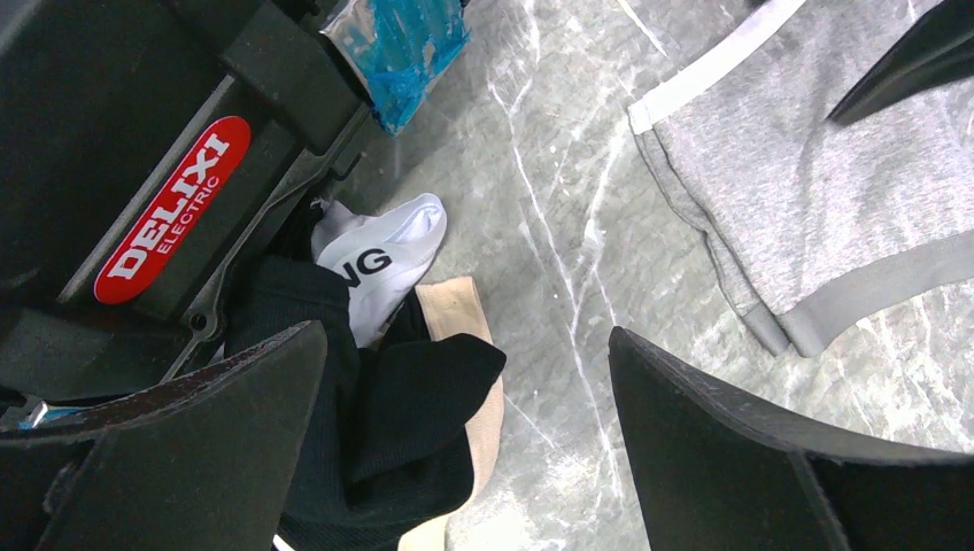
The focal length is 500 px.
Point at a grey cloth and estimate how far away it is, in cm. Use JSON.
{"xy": [829, 207], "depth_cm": 32.6}
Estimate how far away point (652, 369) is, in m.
0.110
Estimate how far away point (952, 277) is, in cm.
32.5
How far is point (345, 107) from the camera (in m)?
0.200
